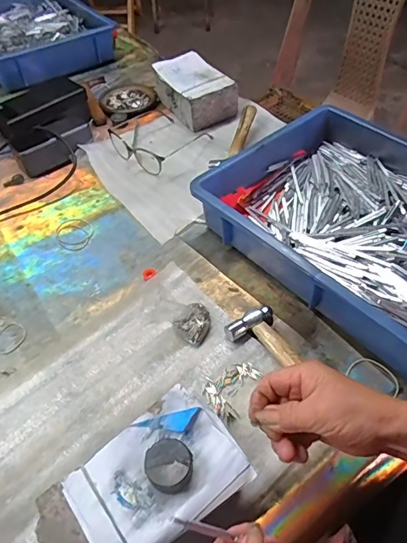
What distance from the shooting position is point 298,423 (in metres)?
0.325

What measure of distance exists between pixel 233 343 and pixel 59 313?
217 mm

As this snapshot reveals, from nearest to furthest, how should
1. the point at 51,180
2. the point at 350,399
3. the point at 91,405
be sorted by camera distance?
the point at 350,399 → the point at 91,405 → the point at 51,180

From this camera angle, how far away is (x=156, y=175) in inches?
26.49

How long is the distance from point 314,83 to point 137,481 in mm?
1748

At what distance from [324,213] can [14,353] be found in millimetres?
431

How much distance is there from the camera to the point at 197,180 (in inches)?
21.67

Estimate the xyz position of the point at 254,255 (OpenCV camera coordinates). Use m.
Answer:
(0.066, -0.021, 0.547)

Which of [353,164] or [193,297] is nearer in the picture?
[193,297]

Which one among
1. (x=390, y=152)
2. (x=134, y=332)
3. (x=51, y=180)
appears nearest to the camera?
(x=134, y=332)

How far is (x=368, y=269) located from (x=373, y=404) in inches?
8.57

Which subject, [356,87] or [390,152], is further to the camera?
[356,87]

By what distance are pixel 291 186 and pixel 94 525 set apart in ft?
1.586

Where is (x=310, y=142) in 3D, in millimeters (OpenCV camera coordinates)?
(166, -201, 653)

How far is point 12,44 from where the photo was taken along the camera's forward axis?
36.79 inches

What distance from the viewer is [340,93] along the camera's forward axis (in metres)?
1.036

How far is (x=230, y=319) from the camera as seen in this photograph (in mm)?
502

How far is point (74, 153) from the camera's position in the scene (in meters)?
0.682

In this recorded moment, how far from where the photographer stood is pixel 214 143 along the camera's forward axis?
0.710 meters

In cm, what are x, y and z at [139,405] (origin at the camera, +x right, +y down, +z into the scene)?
(-6.6, 13.8, 43.4)

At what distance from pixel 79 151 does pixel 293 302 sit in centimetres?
43.2

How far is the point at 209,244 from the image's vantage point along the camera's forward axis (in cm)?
58.3

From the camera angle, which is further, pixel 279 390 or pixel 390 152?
pixel 390 152
